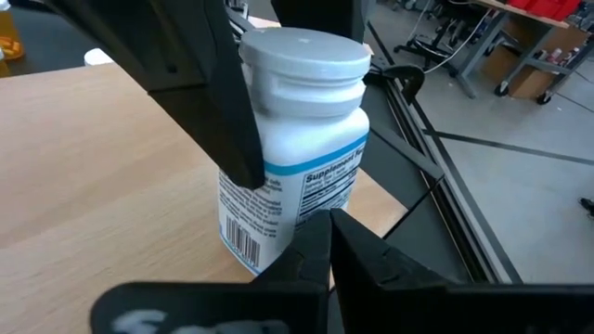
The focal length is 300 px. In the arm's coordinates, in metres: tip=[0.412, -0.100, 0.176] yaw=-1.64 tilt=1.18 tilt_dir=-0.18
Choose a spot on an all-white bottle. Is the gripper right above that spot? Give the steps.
All-white bottle: at (297, 140)
Where the gripper would land: (327, 218)
Offset right in the image: about -0.019 m
Offset up in the image: about 0.000 m
Image right, in the arm's axes = (cos(yaw), sin(yaw)) = (cos(-1.64), sin(-1.64)) = (-0.069, -0.998)
Image up, in the arm's axes = (-sin(yaw), cos(yaw)) = (0.998, -0.069)
Move = offset right * image right + offset up * image up = -0.019 * (-0.069, -0.998) + 0.000 * (0.998, -0.069) = (0.001, 0.019) m
Target = tip + move = (0.412, -0.100) + (0.001, 0.019) = (0.413, -0.081) m
Length of the move = sqrt(0.001^2 + 0.019^2) = 0.019 m
Lined up (within 0.02 m)? 0.019 < 0.02, so yes
